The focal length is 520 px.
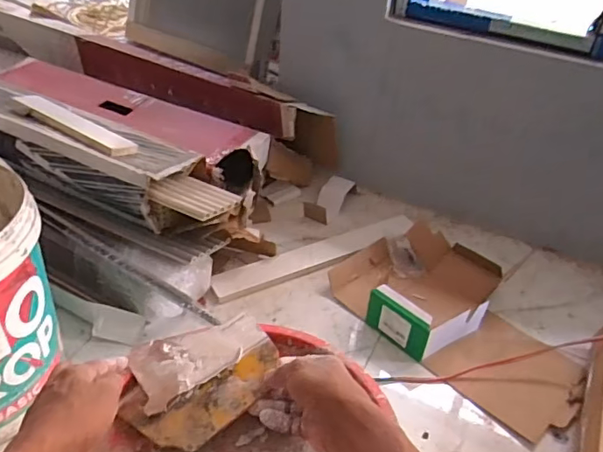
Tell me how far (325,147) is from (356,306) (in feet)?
1.527

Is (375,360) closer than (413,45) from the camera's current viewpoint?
Yes

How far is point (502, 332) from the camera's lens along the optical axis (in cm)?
106.9

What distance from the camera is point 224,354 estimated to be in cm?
53.6

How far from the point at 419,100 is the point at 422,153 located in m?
0.142

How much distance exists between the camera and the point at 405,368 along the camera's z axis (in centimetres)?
101.0

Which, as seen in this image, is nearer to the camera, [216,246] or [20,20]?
[216,246]

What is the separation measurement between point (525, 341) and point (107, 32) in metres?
2.059

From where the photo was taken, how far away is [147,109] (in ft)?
4.520

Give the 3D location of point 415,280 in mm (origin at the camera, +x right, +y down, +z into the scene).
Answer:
(263, 125, 1189)

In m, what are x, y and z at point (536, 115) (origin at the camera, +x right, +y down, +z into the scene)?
(0.563, -0.265, 1.220)

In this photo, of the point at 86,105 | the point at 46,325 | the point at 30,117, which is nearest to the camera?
the point at 46,325

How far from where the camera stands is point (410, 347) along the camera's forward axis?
3.317 ft

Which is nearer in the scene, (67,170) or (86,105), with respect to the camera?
(67,170)

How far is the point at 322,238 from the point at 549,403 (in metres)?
0.609

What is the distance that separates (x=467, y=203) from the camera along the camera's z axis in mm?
1353

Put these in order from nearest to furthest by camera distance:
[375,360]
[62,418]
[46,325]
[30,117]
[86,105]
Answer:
[62,418]
[46,325]
[375,360]
[30,117]
[86,105]

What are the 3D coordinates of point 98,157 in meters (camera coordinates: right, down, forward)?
(-0.409, -0.138, 1.059)

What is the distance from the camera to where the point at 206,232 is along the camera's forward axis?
1.070m

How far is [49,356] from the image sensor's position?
0.858m

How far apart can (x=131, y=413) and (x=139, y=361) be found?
0.057 meters

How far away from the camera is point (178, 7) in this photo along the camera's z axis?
2.078 metres

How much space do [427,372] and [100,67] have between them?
134.6 cm
